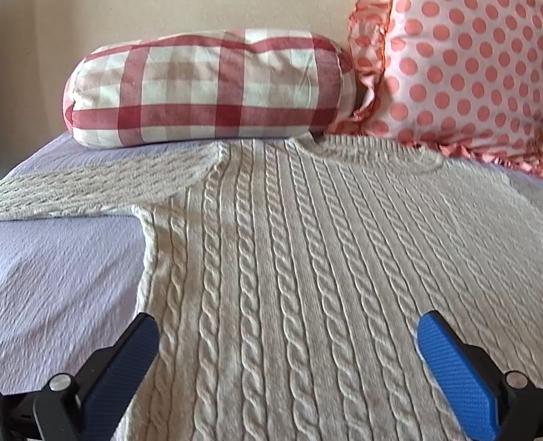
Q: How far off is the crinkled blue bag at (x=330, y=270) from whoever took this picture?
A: No crinkled blue bag in this image
Q: Taking 80 centimeters as the threshold, is the pink polka-dot pillow at (x=459, y=50) beyond it from the camera? (Y/N)
A: N
Q: Out of pixel (x=287, y=238) and pixel (x=218, y=35), which one is the farther away?
A: Pixel (x=218, y=35)
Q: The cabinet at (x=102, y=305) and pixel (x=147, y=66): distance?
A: No cabinet visible
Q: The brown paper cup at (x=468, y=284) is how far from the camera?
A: No brown paper cup in view
